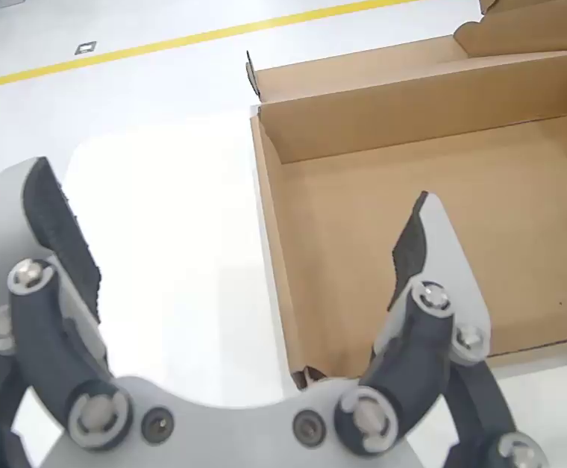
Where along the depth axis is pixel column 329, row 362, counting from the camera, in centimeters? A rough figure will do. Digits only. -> 26
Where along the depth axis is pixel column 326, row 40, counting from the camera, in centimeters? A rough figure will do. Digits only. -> 172
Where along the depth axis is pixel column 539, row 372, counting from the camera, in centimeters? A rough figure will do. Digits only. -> 26
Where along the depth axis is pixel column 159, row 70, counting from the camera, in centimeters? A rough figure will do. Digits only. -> 172
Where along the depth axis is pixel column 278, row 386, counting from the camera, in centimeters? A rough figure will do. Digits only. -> 27
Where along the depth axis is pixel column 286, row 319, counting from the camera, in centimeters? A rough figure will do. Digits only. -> 21
